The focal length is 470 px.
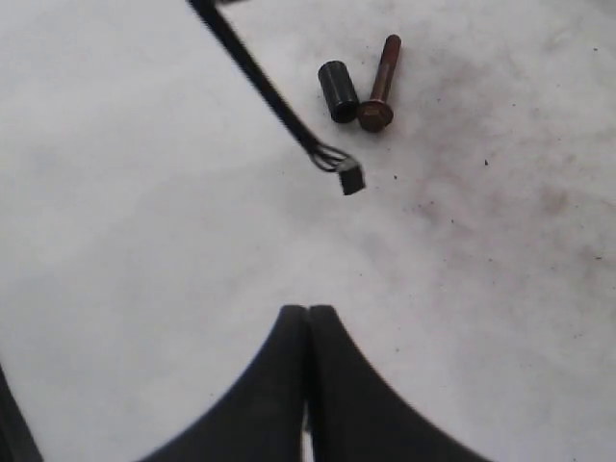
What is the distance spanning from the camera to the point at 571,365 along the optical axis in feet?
0.648

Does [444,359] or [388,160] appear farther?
[388,160]

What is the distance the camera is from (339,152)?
0.864 ft

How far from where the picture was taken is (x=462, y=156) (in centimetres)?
25.4

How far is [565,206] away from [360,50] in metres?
0.152

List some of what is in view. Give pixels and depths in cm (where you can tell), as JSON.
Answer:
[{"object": "thin black cable", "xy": [268, 90]}, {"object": "small dark plug", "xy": [352, 178], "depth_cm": 25.4}]

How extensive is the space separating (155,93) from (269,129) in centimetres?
8.3

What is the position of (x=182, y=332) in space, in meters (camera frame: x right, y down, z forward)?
(-0.059, 0.057, 0.221)

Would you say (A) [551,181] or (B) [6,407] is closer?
(B) [6,407]

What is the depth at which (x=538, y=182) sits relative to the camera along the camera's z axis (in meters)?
0.241

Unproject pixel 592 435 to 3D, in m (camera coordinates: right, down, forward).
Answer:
(0.110, 0.088, 0.184)

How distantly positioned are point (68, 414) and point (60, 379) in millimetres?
17

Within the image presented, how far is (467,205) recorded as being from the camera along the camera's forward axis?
0.239 meters

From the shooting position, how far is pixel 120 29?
1.101 ft

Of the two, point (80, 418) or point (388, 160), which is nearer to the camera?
point (80, 418)

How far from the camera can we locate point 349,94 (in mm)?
264

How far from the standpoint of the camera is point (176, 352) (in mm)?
216

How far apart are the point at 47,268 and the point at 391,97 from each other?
0.688 feet
